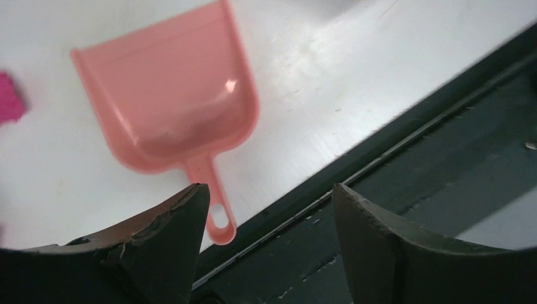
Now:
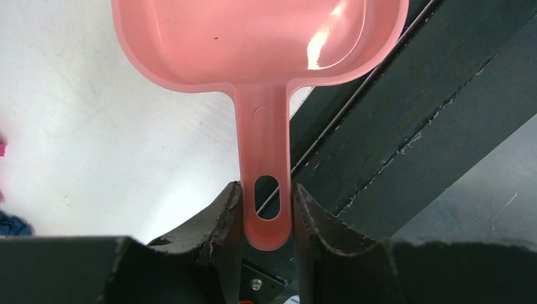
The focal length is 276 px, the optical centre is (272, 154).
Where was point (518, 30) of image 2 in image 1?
[478, 163]
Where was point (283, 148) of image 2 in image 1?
moved
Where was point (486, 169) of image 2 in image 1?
hidden
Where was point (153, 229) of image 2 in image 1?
hidden
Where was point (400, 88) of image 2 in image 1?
[397, 178]
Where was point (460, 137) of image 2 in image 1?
[428, 227]
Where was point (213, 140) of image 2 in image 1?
[240, 174]
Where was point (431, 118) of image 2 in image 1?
[412, 207]
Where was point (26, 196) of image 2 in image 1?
[11, 171]
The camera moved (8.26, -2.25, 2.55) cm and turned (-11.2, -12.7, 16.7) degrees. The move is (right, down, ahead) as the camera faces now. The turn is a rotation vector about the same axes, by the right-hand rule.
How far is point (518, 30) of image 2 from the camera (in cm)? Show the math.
In image 1: (478, 163)
Lens distortion: small
Corrected for the turn = (478, 163) rotated by (11.2, 12.7, -16.7) degrees = (588, 17)
Shift in x = 588 − 518 = 70 px
Pixels from centre = 588 − 272 = 316 px
Depth = (focal length × move right − pixels from centre × move ahead) / shift = (276 × 8.26 − 316 × 2.55) / 70 = (2279.76 − 805.8) / 70 = 1473.96 / 70 = 21.1 cm
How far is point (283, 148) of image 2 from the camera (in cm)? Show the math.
In image 1: it moved, so can't triangulate
Depth by eye ≈ 12.7 cm
